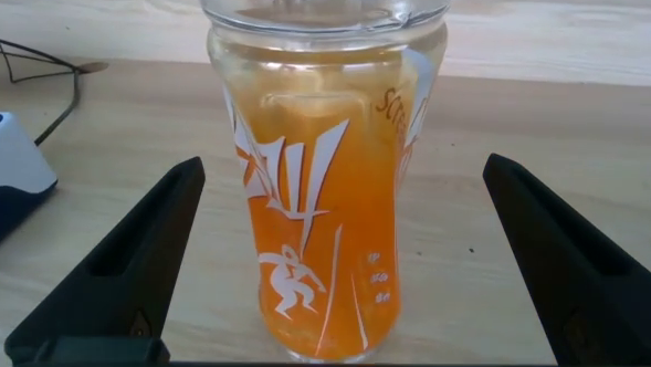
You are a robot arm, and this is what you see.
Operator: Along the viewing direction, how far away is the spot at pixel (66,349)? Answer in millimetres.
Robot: Approx. 61 millimetres
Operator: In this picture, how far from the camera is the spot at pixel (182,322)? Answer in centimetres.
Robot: Approx. 21.3 centimetres
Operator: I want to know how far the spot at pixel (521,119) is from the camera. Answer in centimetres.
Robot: Approx. 37.4 centimetres
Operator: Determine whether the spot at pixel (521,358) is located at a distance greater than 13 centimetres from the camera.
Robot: Yes
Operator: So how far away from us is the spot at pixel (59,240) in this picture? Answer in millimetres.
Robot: Approx. 268 millimetres
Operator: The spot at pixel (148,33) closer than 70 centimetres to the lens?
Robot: Yes
